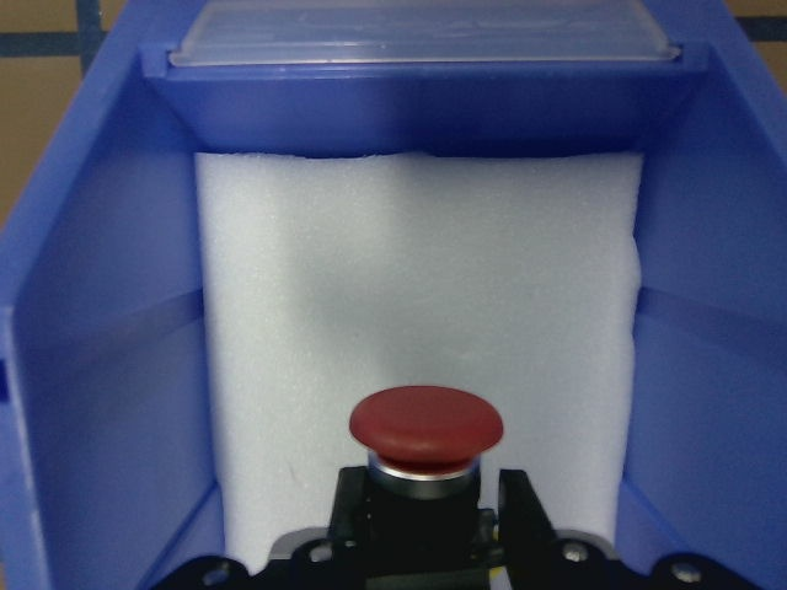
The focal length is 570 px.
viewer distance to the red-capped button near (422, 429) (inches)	5.2
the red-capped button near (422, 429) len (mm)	37
